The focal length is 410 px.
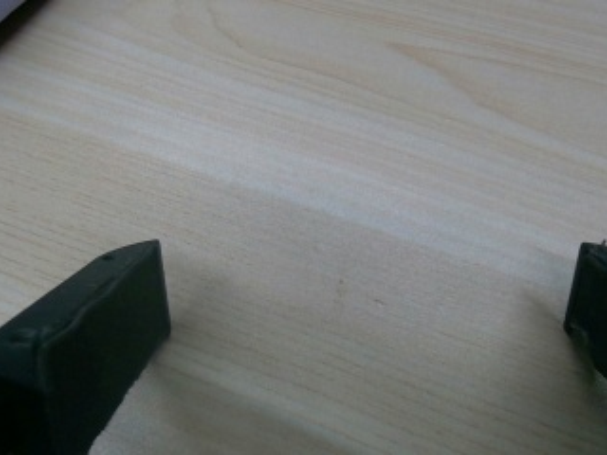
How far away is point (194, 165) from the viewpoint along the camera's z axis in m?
0.126

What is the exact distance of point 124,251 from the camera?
0.080m

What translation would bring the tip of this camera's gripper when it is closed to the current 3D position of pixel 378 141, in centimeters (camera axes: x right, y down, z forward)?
(0.7, -3.3, 1.4)

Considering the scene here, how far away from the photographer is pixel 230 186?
0.122 m

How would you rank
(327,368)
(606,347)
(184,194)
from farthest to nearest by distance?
(184,194) → (327,368) → (606,347)

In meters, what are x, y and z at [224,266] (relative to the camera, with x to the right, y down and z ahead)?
(-0.021, 0.010, 0.111)

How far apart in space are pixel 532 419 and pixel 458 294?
32 millimetres

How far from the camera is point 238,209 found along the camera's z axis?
118 mm

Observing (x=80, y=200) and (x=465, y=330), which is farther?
(x=80, y=200)

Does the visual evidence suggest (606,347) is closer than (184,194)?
Yes

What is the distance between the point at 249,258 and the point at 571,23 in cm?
14.4

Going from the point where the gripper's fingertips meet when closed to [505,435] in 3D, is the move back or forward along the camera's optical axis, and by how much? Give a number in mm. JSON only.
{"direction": "back", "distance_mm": 23}

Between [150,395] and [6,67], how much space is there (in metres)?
0.127

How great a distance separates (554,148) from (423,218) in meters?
0.049

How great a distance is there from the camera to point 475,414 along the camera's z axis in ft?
0.299

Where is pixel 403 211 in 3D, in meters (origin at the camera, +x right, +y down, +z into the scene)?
(0.028, -0.005, 0.115)

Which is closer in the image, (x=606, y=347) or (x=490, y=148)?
(x=606, y=347)

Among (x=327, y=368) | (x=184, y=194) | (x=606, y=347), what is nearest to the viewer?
(x=606, y=347)

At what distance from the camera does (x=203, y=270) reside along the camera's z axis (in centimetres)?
11.1

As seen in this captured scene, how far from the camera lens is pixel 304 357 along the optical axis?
99mm

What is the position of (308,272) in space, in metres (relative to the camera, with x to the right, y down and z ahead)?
(0.001, 0.012, 0.109)

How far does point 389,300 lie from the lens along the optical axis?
4.09 inches

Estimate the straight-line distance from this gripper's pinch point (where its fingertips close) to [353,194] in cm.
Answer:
1.7

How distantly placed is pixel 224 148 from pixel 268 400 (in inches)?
2.90

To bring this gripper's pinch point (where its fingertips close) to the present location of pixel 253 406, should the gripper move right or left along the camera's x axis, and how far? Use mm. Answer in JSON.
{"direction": "left", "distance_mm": 27}

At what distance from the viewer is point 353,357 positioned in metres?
0.099

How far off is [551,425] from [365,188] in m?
0.074
